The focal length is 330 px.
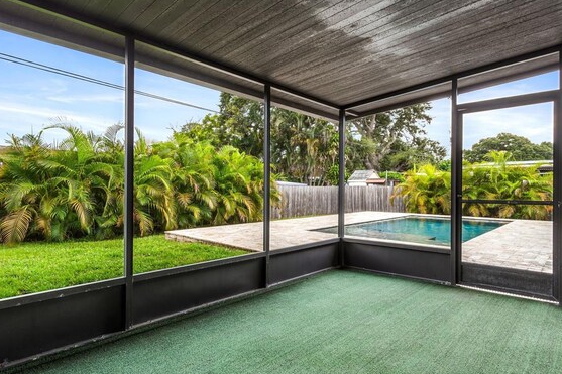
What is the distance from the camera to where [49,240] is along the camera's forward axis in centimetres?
460

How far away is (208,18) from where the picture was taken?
2.43m

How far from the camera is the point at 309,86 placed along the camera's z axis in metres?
3.97

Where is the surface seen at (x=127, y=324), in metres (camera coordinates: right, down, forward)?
(-1.17, 1.05, 2.52)

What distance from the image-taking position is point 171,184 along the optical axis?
5.96 meters

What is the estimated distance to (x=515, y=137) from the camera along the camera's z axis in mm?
3488

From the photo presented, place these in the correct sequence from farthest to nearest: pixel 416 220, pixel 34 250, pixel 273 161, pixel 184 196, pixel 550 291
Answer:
pixel 273 161 > pixel 416 220 > pixel 184 196 > pixel 34 250 > pixel 550 291

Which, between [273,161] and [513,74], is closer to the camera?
[513,74]

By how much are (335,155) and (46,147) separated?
10.3m

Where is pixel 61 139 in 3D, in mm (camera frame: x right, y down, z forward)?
(-3196, -686, 4880)

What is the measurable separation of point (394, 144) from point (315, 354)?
51.1 ft

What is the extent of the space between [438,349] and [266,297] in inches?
64.8

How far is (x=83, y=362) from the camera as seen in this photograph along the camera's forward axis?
2.06 m

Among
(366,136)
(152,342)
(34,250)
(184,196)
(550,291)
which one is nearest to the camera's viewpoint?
(152,342)

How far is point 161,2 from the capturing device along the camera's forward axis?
2.20m

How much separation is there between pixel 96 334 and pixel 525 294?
12.6 ft

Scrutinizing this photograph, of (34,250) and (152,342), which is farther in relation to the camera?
(34,250)

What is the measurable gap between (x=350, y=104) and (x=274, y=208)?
4.48 meters

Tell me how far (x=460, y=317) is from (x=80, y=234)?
5.11 metres

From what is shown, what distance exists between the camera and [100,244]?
4.88 meters

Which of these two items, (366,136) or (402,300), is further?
(366,136)

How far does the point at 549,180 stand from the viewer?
3.17 m

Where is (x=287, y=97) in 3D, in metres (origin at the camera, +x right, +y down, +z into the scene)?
(0.08, -1.14, 4.27)
